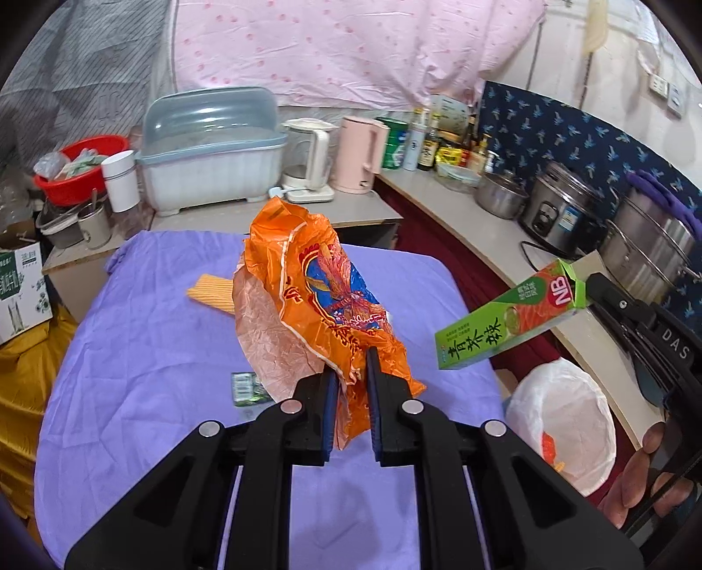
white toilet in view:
no
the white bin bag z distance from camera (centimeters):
38.1
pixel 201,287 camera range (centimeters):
37.8
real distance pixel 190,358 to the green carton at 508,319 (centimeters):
36.5
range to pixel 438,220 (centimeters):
69.4
